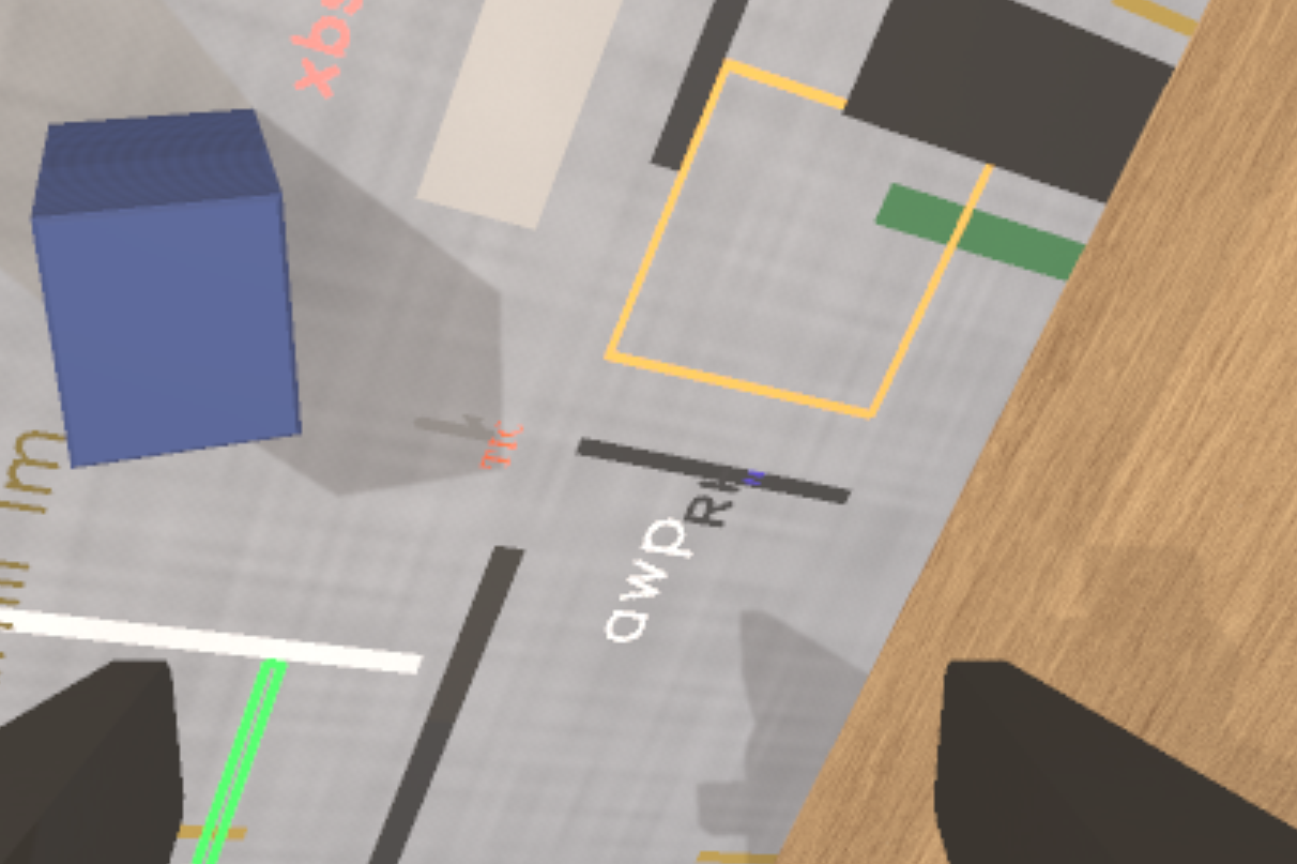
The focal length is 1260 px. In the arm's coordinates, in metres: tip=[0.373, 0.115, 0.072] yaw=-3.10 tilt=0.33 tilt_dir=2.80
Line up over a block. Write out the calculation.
Block: at (165, 284)
Going straight down, the gripper lands at: (328, 200)
Gap right in the picture ≈ -0.025 m
Gap up in the picture ≈ 0.006 m, ignoring height (the point only appears below the landing spot because of the viewpoint)
Picture right, in the arm's axes = (cos(yaw), sin(yaw)) = (cos(-3.10), sin(-3.10)) = (-0.999, -0.042)
Picture up, in the arm's axes = (-sin(yaw), cos(yaw)) = (0.042, -0.999)
Move = gap right * picture right + gap up * picture up = -0.025 * (-0.999, -0.042) + 0.006 * (0.042, -0.999) = (0.025, -0.005) m
New position = tip + move = (0.373, 0.115) + (0.025, -0.005) = (0.398, 0.110) m
Length of the move = sqrt(0.025^2 + (-0.005)^2) = 0.025 m
Lined up before the move (within 0.02 m)? 0.025 >= 0.02, so no
